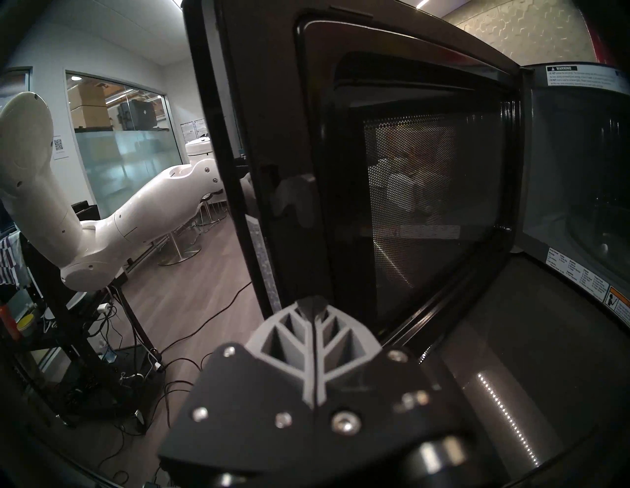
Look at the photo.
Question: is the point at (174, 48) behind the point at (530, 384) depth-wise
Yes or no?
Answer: Yes

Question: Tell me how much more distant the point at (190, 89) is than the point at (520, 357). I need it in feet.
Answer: 12.5ft

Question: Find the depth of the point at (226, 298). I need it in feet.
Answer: 6.4ft

